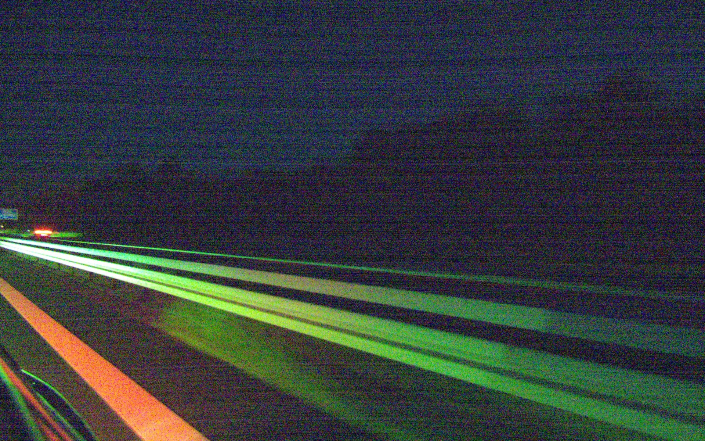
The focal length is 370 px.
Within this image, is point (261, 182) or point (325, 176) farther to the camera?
point (261, 182)

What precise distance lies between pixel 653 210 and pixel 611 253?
4.13 meters

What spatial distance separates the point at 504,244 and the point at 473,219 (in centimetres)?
376

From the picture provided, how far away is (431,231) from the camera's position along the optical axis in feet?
95.2

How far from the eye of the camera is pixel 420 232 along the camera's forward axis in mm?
29308

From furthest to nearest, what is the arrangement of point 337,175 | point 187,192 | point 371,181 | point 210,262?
point 187,192 > point 337,175 > point 371,181 > point 210,262

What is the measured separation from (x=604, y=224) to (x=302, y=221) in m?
26.1

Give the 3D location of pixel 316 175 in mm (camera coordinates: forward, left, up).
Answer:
(41150, 3400, 4764)

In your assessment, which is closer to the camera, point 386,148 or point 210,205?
point 386,148

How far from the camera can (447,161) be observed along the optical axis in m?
30.1

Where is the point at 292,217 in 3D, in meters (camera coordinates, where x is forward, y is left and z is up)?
(42.42, 6.35, 0.26)

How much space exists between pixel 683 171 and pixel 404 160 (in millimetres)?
17792

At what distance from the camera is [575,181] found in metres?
24.1

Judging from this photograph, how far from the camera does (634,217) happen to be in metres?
20.1

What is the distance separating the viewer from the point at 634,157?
73.9ft

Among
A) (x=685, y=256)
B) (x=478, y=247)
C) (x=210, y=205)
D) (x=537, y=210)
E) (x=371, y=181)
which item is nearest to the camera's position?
(x=685, y=256)

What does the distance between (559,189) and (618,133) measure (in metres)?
5.60

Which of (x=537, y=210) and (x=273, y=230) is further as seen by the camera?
(x=273, y=230)

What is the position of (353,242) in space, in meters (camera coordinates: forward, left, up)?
(29.37, -0.54, -1.82)

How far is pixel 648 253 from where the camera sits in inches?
690

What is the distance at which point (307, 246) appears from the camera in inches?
1308

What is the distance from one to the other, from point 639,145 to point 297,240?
28.0 metres

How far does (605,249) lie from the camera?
19.9 metres
